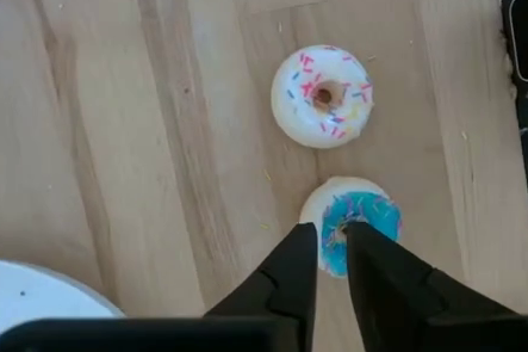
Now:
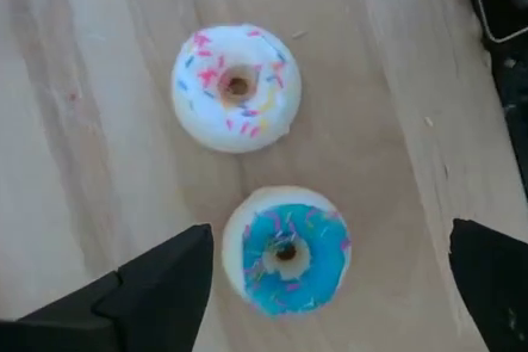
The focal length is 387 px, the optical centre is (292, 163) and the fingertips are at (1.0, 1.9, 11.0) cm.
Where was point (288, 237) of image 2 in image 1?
[355, 217]
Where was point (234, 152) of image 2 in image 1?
[320, 148]
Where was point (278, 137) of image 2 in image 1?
[351, 139]
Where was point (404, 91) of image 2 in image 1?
[448, 110]
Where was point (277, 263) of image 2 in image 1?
[342, 235]
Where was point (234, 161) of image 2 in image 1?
[311, 154]
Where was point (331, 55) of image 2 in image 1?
[396, 76]
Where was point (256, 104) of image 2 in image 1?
[343, 113]
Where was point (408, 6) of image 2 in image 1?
[457, 42]
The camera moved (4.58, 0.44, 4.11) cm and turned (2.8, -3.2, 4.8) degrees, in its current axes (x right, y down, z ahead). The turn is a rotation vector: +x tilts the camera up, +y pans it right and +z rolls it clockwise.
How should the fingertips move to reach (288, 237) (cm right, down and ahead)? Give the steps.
Same point in image 1: (355, 217)
Lens distortion: small
Corrected for the turn = (355, 217) rotated by (-2.8, 3.2, -4.8) degrees = (383, 231)
Parallax in x = 383 - 288 = 95 px
Pixels from centre = 383 - 292 = 91 px
Depth = (focal length · move right - pixels from centre · move ahead) / parallax = (387 · 4.58 - 91 · 4.11) / 95 = (1772.46 - 374.01) / 95 = 1398.45 / 95 = 14.7 cm
Right of the camera = (x - centre x) · depth / focal length = (288 - 292) · 14.7 / 387 = -0.2 cm
Down from the camera = (y - centre y) · depth / focal length = (237 - 163) · 14.7 / 387 = 2.8 cm
From the fingertips = (right, down, depth) - fingertips = (-0.2, 2.8, 14.7) - (1.0, 1.9, 11.0) = (-1.2, 0.9, 3.7) cm
Between the fingers? no
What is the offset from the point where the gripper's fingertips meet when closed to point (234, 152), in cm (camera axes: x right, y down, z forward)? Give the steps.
Same point in image 1: (320, 148)
Lens distortion: small
Corrected for the turn = (320, 148) rotated by (-2.8, 3.2, -4.8) degrees = (341, 164)
Parallax in x = 341 - 234 = 107 px
Pixels from centre = 341 - 292 = 49 px
Depth = (focal length · move right - pixels from centre · move ahead) / parallax = (387 · 4.58 - 49 · 4.11) / 107 = (1772.46 - 201.39) / 107 = 1571.07 / 107 = 14.7 cm
Right of the camera = (x - centre x) · depth / focal length = (234 - 292) · 14.7 / 387 = -2.2 cm
Down from the camera = (y - centre y) · depth / focal length = (152 - 163) · 14.7 / 387 = -0.4 cm
From the fingertips = (right, down, depth) - fingertips = (-2.2, -0.4, 14.7) - (1.0, 1.9, 11.0) = (-3.2, -2.3, 3.7) cm
Between the fingers? no
